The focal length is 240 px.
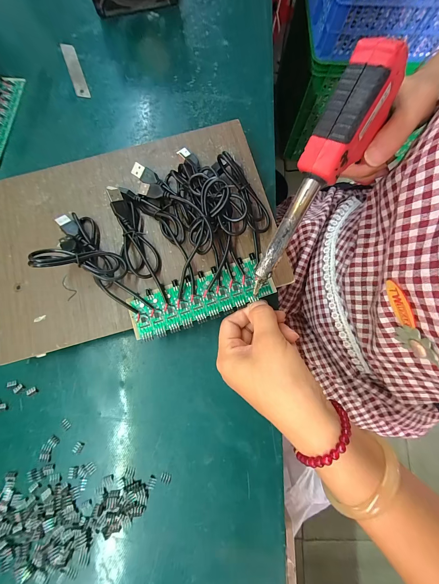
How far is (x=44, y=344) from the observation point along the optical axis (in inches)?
9.08

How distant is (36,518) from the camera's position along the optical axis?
227 mm

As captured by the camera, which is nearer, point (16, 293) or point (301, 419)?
point (301, 419)

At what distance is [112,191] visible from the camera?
237mm

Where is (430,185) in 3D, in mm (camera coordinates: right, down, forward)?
(148, -75, 168)

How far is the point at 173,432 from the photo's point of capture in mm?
241

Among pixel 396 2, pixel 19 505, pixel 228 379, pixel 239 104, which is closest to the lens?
pixel 228 379

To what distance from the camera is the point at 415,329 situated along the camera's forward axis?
184mm

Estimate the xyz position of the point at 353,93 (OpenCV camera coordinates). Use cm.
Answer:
(8.5, -12.6, 15.2)

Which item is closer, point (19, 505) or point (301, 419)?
point (301, 419)

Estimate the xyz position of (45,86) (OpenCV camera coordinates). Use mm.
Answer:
(-240, -284, 331)

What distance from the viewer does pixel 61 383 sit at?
254 millimetres

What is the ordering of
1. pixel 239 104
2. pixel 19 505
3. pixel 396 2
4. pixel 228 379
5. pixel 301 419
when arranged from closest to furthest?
1. pixel 301 419
2. pixel 228 379
3. pixel 19 505
4. pixel 239 104
5. pixel 396 2

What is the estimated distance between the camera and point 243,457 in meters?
0.23

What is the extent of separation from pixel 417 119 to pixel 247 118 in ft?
0.66

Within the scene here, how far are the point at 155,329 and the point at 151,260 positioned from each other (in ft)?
0.23

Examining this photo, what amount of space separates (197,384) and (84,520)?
0.16 meters

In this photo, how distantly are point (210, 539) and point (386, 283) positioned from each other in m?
0.28

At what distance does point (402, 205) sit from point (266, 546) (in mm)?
319

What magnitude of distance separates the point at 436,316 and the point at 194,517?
267mm

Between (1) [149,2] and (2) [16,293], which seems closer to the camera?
(2) [16,293]

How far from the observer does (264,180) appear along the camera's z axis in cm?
29.3

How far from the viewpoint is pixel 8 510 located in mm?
229
